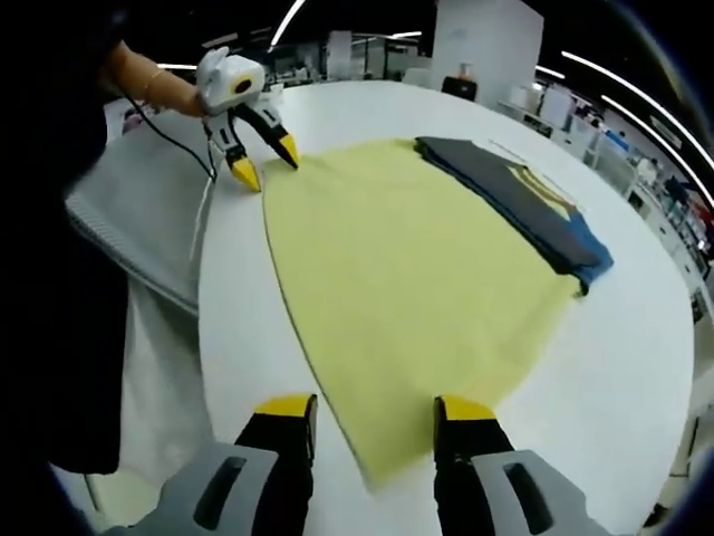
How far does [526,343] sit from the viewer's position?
5.57 inches

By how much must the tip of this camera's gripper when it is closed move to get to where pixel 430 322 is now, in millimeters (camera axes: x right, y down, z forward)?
(29, -32, 26)

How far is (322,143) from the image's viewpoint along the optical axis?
345mm

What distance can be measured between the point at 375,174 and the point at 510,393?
26.5 cm

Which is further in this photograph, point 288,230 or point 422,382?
point 288,230

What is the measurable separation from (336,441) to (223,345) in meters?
0.10

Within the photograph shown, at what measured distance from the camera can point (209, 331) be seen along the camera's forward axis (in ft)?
0.48

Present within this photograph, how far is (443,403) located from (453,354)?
5.0 cm

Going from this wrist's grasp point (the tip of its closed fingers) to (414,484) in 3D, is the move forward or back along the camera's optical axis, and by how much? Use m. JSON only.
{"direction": "back", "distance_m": 0.032}

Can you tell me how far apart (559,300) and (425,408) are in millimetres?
150

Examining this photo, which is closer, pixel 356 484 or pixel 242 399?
pixel 356 484

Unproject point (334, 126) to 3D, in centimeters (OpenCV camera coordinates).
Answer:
(-7.4, -33.4, 40.7)

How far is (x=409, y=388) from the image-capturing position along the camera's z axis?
5.09 inches

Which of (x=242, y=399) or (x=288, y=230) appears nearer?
(x=242, y=399)

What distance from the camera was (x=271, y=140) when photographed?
252mm

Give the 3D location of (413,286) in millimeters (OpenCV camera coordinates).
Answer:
(32, -1, 170)

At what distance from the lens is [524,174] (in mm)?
304

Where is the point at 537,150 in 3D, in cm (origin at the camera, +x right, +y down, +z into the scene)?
(45.7, -37.4, 44.5)

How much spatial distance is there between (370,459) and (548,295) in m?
0.19

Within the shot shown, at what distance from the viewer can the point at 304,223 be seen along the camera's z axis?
0.695 feet

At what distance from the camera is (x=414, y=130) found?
405 mm

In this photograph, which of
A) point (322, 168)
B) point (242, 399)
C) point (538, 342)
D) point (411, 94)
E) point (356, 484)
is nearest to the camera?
point (356, 484)

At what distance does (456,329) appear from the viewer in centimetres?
15.0

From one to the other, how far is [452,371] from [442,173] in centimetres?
25.1

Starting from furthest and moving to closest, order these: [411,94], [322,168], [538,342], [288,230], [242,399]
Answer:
[411,94]
[322,168]
[288,230]
[538,342]
[242,399]

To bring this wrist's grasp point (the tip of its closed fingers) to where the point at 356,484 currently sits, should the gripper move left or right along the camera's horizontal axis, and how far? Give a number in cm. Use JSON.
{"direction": "left", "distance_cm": 1.9}

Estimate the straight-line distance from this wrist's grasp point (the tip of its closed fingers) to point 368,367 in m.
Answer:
0.02
